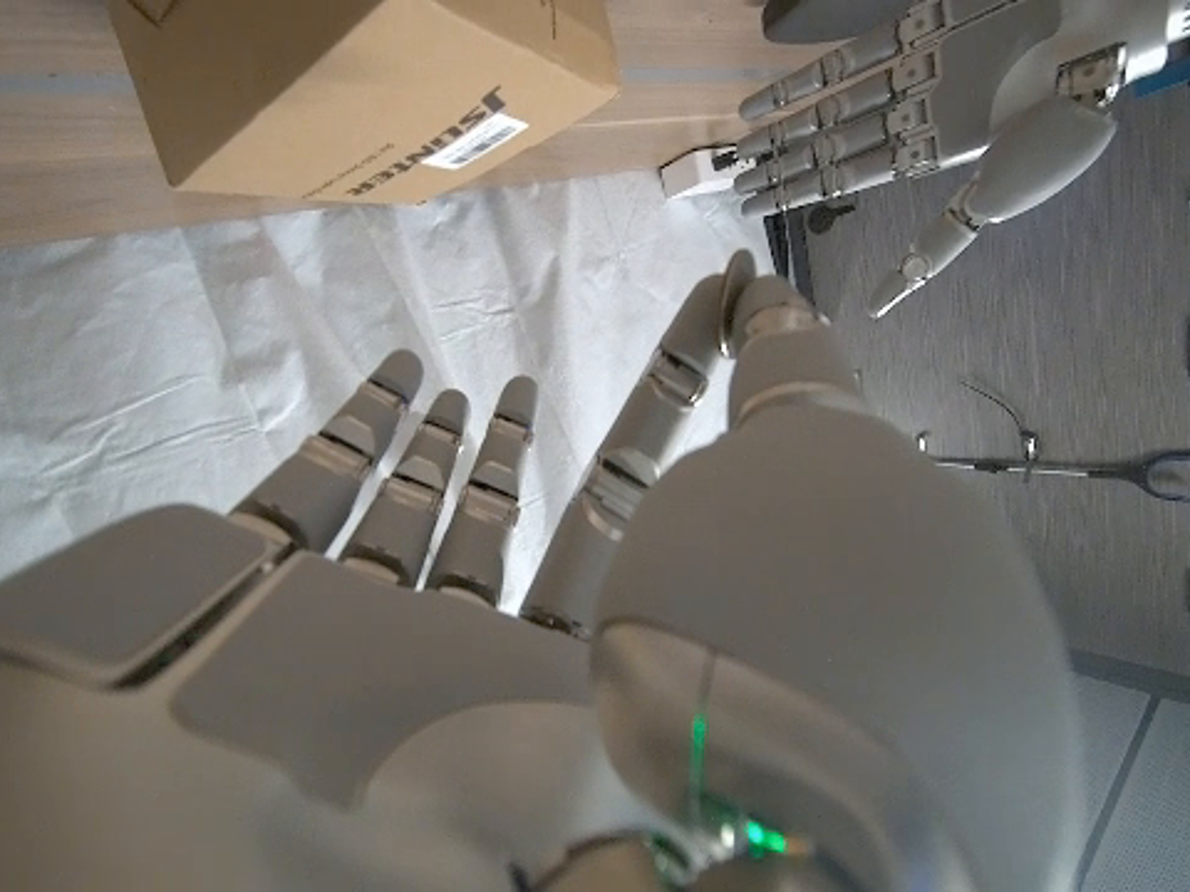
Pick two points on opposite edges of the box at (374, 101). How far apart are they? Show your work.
True size ≈ 19.9 cm
Edges: (140, 101), (608, 101)
Size in pixels = 608 − 140 = 468 px
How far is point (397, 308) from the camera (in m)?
0.658
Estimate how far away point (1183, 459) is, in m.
1.399
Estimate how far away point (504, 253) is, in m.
0.743
